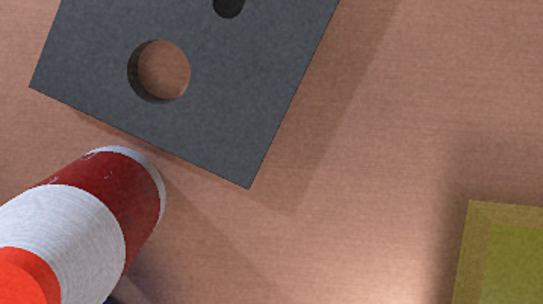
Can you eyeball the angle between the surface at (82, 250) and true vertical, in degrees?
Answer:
about 21°
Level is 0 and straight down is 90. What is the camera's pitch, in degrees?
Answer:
about 80°
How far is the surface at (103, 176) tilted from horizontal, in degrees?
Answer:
about 90°
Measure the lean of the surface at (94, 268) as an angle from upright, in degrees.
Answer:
about 21°
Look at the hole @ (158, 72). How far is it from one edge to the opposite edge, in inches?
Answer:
about 1.1 inches
